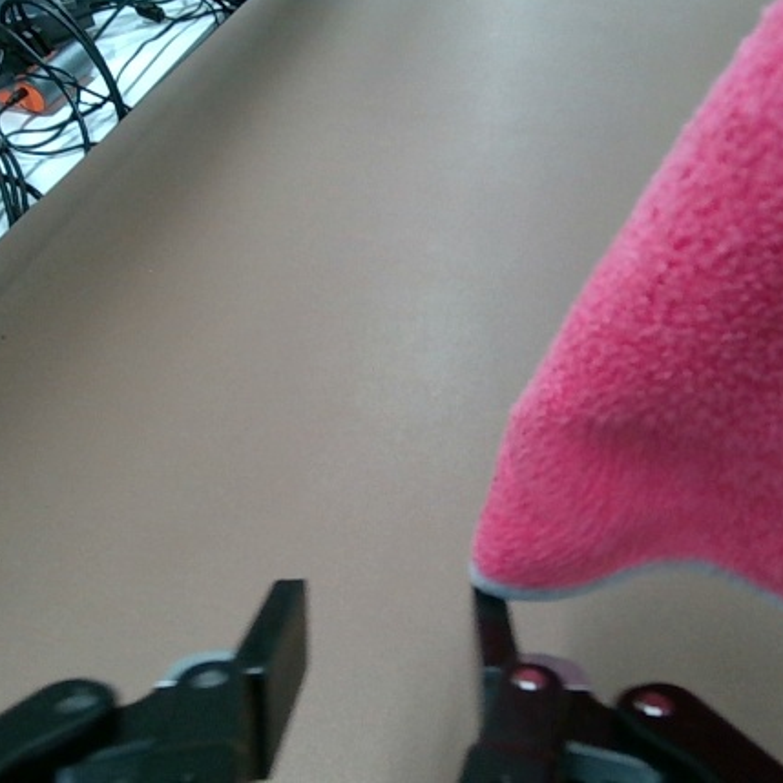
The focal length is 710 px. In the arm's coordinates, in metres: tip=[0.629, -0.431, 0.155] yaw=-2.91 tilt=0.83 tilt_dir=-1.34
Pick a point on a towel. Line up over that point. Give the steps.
Towel: at (765, 398)
Going straight down, the gripper lands at: (415, 773)
Error right in the image ≈ 0.069 m
Error up in the image ≈ 0.008 m
Image right, in the arm's axes = (cos(yaw), sin(yaw)) = (cos(-2.91), sin(-2.91)) = (-0.973, -0.230)
Image up, in the arm's axes = (-sin(yaw), cos(yaw)) = (0.230, -0.973)
Move = error right × image right + error up × image up = 0.069 × (-0.973, -0.230) + 0.008 × (0.230, -0.973) = (-0.065, -0.024) m
New position = tip + move = (0.629, -0.431) + (-0.065, -0.024) = (0.564, -0.455) m
Length of the move = √((-0.065)² + (-0.024)²) = 0.069 m
Already lined up (within 0.02 m)? 0.069 ≥ 0.02, so no
